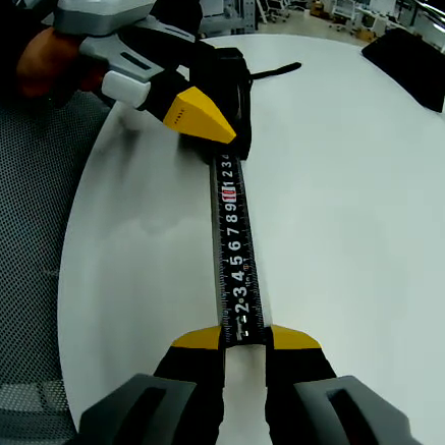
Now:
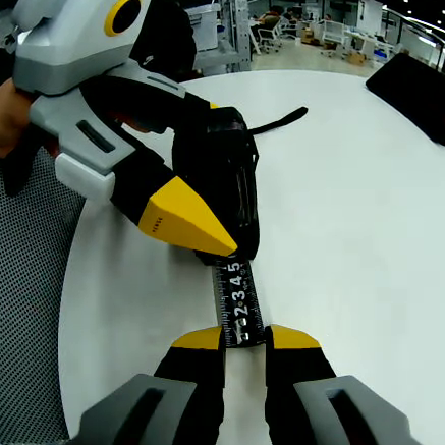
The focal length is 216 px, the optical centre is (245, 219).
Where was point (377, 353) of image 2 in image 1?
[352, 251]
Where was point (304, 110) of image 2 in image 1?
[298, 65]
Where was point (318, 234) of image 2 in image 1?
[299, 150]
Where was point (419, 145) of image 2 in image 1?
[404, 104]
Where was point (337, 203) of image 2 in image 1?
[318, 130]
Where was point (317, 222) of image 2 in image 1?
[299, 141]
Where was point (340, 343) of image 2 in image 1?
[317, 234]
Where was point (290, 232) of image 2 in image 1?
[276, 146]
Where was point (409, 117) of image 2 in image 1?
[400, 83]
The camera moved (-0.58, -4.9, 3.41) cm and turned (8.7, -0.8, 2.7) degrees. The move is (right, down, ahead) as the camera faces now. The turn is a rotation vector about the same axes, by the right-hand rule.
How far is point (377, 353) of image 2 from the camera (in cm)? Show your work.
Match in image 1: (352, 251)
Lens distortion: too large to triangulate
Depth ~ 10.5 cm
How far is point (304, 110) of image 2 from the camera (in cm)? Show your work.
Match in image 1: (298, 65)
Lens distortion: too large to triangulate
Depth ~ 26.8 cm
